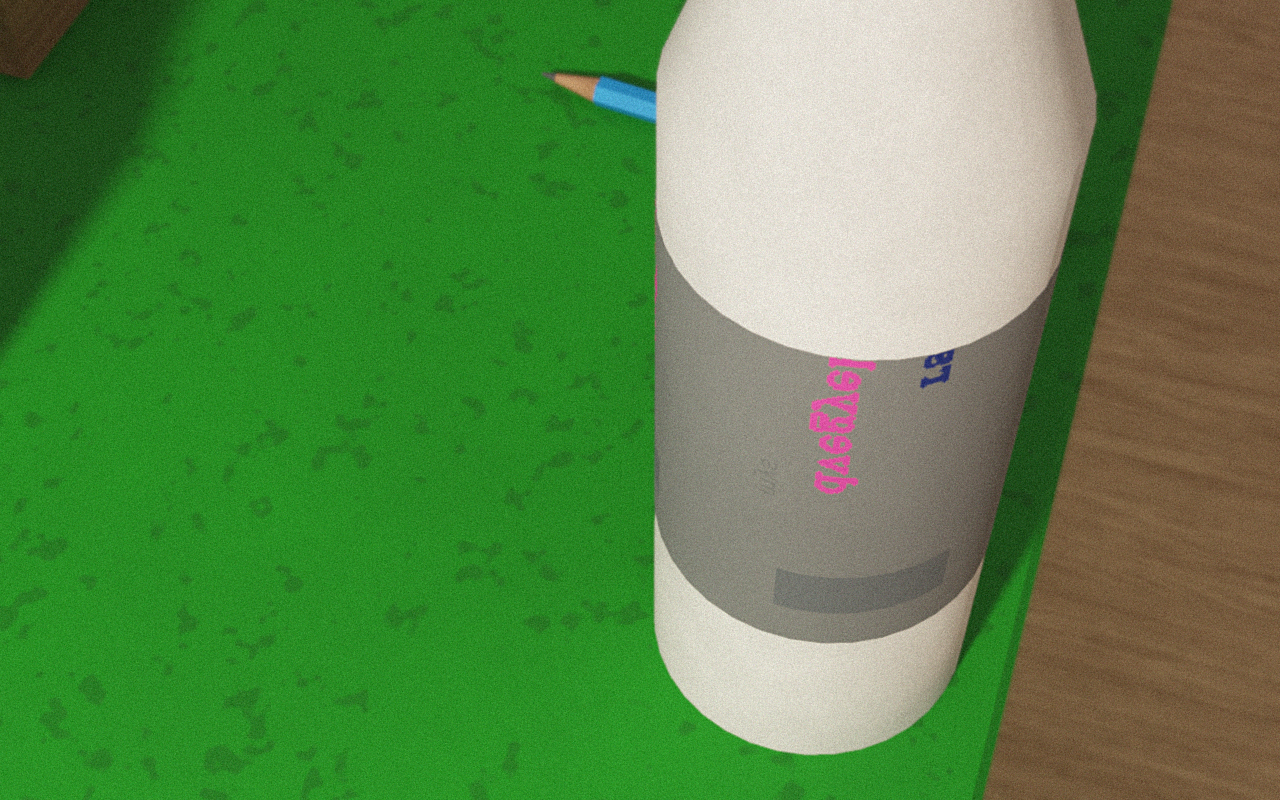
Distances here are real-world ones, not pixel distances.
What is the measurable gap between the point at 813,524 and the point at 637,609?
85mm

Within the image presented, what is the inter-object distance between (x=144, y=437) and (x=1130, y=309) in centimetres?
95.4

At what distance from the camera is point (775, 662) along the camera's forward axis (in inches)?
12.71

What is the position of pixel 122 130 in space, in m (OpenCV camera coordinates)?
(-0.124, -0.065, 0.449)

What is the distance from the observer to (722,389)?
27.3 cm

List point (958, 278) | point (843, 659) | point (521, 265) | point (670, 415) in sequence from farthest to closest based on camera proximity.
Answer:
point (521, 265), point (843, 659), point (670, 415), point (958, 278)

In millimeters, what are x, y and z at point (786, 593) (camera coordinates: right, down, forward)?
(24, 32, 305)

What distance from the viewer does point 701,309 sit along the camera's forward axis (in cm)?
26.5

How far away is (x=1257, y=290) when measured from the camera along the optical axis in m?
1.251

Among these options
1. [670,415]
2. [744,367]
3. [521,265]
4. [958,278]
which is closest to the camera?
[958,278]

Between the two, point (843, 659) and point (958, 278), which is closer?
point (958, 278)

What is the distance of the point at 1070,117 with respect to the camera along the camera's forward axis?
0.242 meters

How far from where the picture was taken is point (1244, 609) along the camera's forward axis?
1.097 m

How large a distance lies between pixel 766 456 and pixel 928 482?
25 millimetres

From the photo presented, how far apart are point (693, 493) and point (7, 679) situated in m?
0.146

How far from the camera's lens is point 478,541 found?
0.376 meters

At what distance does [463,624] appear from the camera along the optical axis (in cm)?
36.4

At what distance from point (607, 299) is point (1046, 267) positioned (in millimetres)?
169

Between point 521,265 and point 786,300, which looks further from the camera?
point 521,265

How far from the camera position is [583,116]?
0.452 m

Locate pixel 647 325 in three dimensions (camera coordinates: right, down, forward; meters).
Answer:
(0.002, -0.016, 0.411)
